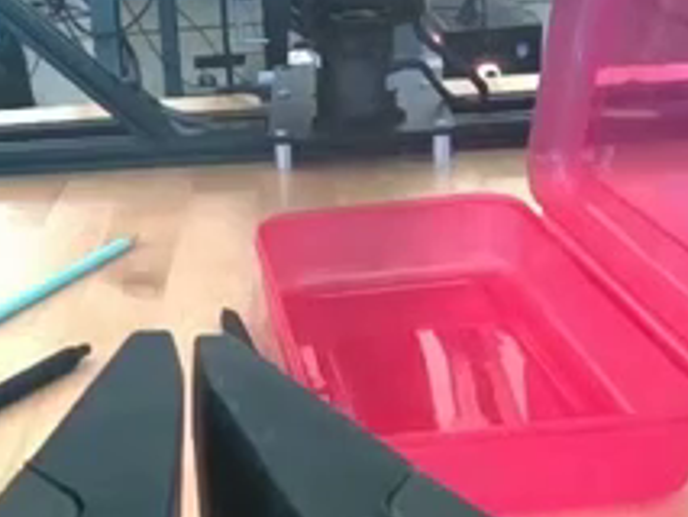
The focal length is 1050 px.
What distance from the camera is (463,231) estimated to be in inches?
22.28

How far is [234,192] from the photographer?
0.697m

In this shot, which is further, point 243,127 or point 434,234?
point 243,127

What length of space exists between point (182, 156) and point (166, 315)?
0.793 ft

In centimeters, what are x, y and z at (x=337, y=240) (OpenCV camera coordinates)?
(-0.6, -1.0, 55.8)

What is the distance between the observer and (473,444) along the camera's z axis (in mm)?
374

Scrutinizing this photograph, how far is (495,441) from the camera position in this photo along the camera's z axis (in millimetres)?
375

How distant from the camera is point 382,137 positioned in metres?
0.744

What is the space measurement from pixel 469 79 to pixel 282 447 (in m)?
0.725

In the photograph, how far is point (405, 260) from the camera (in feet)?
1.859

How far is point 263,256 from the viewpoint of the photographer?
52.9 centimetres

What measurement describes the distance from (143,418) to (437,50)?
2.232 ft

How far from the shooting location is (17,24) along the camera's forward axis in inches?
27.31

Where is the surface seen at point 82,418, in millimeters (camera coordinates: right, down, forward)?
(-21, 13, 81)

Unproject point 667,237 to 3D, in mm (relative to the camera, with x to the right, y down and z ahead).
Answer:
(123, -9, 454)

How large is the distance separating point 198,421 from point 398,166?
0.644 m

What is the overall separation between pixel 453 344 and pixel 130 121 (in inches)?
13.42

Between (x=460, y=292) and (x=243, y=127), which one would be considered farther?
(x=243, y=127)

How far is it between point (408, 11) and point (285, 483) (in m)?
0.654

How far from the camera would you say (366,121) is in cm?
74.5
